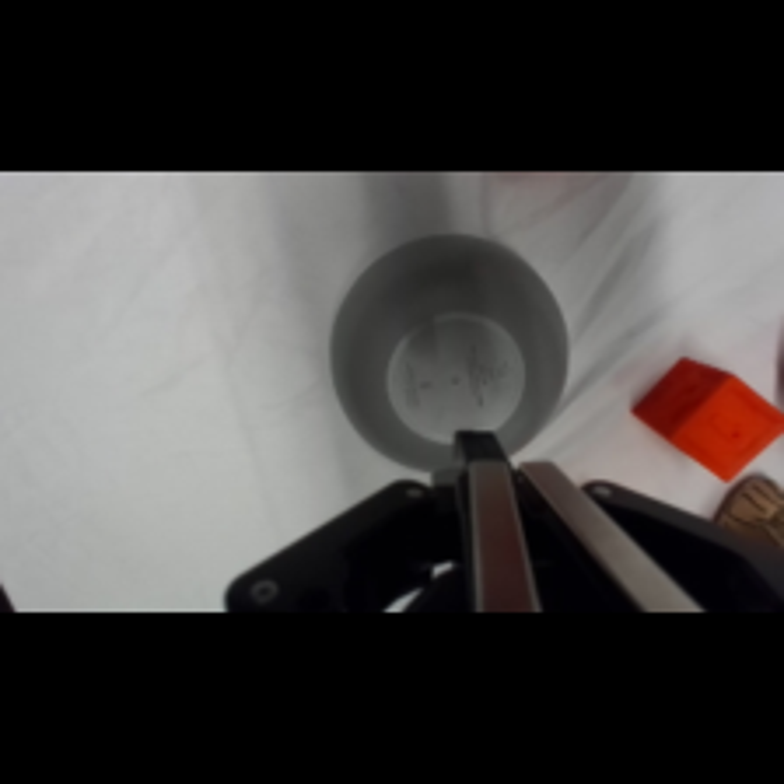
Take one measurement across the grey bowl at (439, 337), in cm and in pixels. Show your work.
Real size ≈ 16.1 cm
Edge pixels: (332, 376), (565, 325)
Apparent size = √((565 − 332)² + (376 − 325)²) = 239 px
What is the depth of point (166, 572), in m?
0.38
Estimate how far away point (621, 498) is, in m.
0.10
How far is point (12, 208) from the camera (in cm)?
29.9
